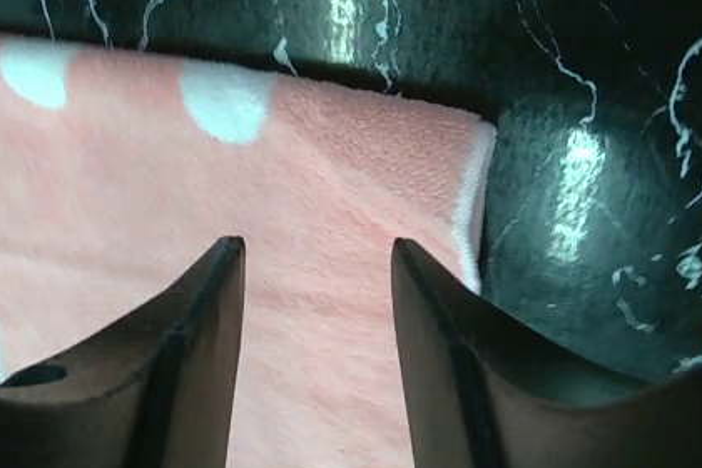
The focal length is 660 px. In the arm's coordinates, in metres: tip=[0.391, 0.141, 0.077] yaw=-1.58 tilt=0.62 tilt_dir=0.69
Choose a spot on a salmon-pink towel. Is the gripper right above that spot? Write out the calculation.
Salmon-pink towel: at (96, 166)
Spot straight below the gripper: (392, 165)
Offset right in the image ≈ -0.120 m
Offset up in the image ≈ -0.023 m
Image right, in the arm's axes = (cos(yaw), sin(yaw)) = (cos(-1.58), sin(-1.58)) = (-0.009, -1.000)
Image up, in the arm's axes = (-sin(yaw), cos(yaw)) = (1.000, -0.009)
Move = offset right · image right + offset up · image up = -0.120 · (-0.009, -1.000) + (-0.023) · (1.000, -0.009) = (-0.022, 0.120) m
New position = tip + move = (0.391, 0.141) + (-0.022, 0.120) = (0.369, 0.261) m
Distance to move = √((-0.022)² + 0.120²) = 0.122 m
Lined up (within 0.02 m)? 0.122 ≥ 0.02, so no
